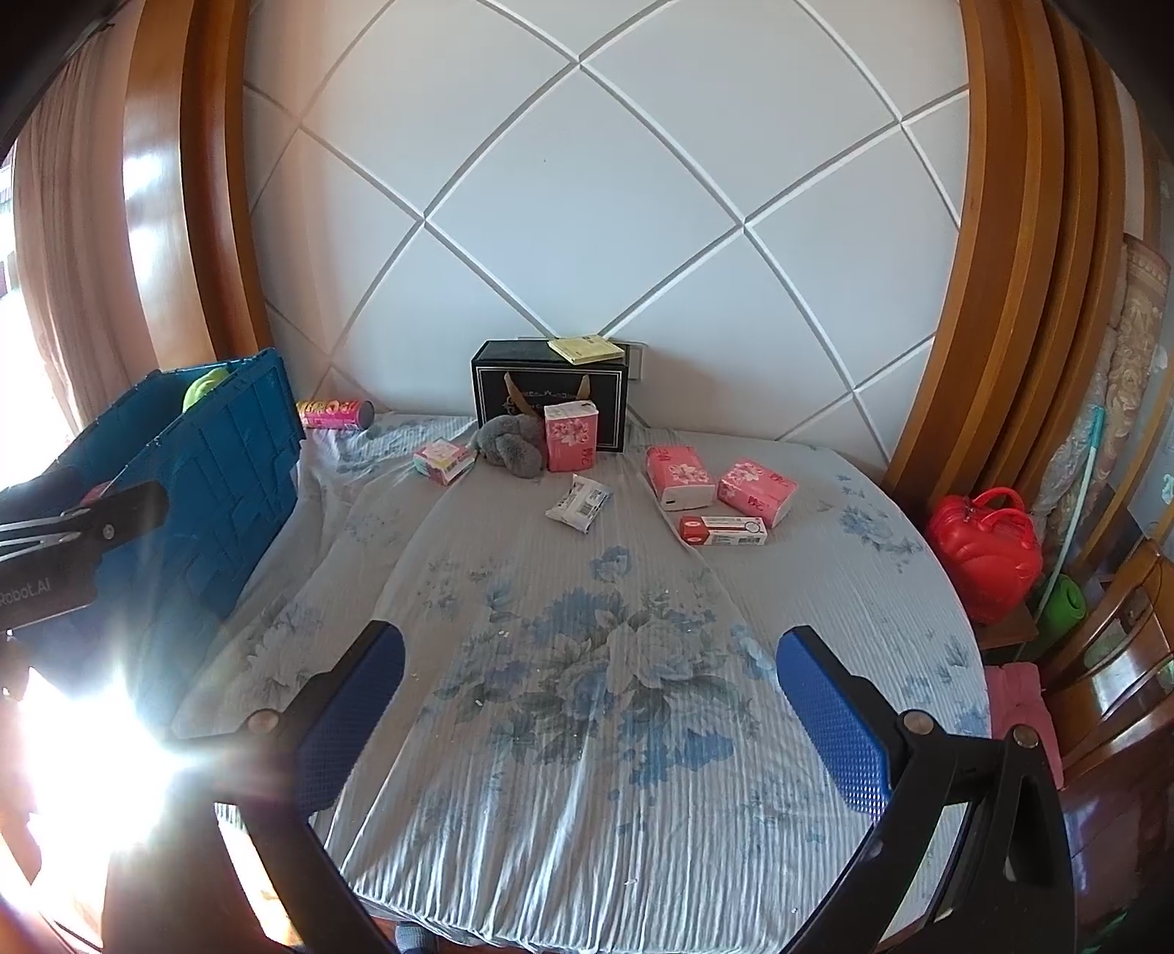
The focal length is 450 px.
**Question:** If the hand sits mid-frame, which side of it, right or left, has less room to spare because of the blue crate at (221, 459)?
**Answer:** Left.

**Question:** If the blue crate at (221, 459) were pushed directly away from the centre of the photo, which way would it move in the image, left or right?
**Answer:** Left.

